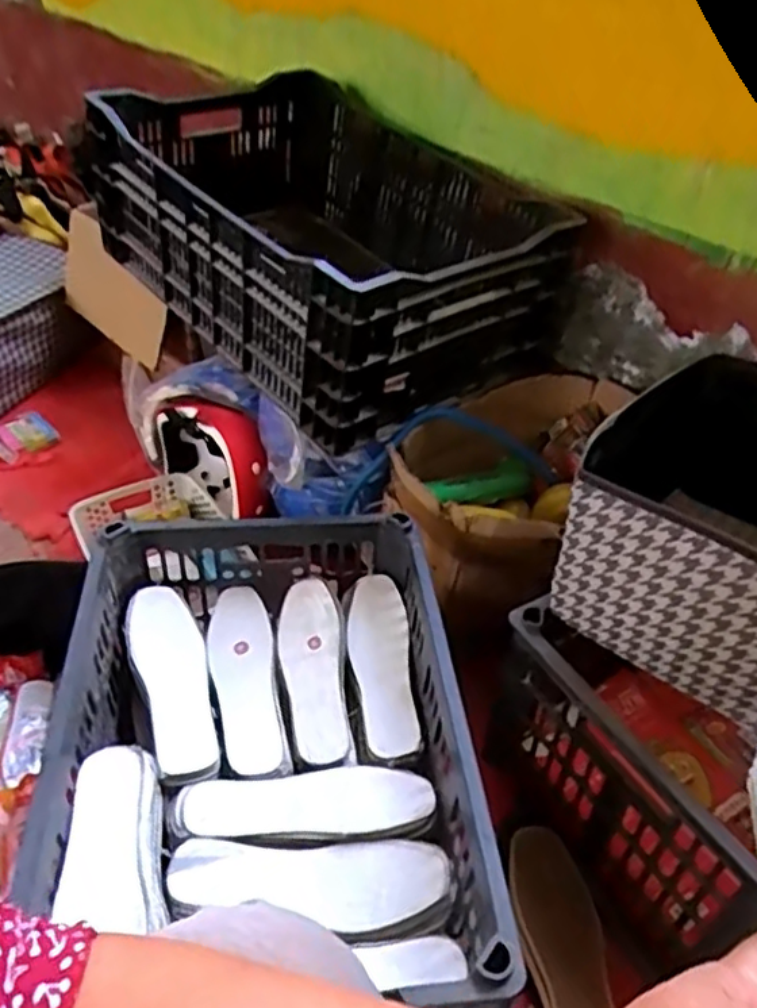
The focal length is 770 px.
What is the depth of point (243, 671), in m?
0.788
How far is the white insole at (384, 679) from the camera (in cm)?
81.7
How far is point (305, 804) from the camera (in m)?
0.681
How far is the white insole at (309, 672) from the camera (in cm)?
80.1
